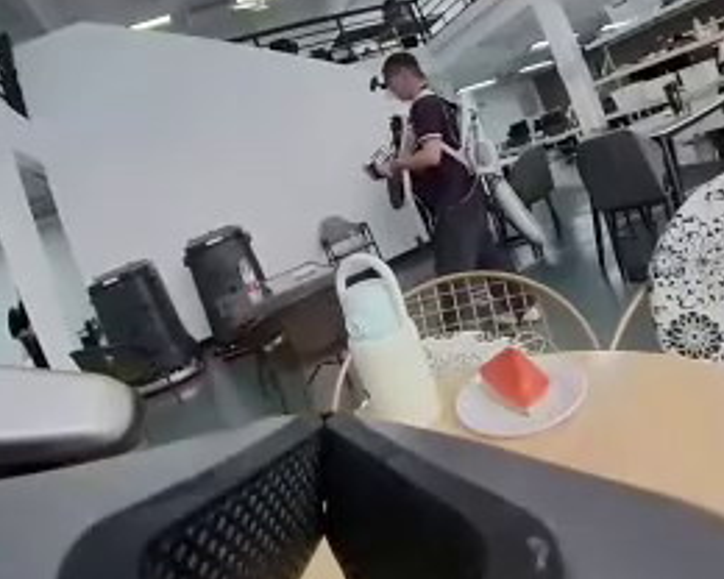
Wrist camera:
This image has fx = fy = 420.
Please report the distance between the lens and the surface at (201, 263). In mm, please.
about 3283 mm

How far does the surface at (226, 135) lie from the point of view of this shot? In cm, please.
about 375.2 cm

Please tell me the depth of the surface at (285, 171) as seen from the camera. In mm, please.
about 3940 mm

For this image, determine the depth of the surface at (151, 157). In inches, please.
about 138.8 in

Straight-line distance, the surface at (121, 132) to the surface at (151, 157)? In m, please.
about 0.409 m

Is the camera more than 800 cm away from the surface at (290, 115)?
no

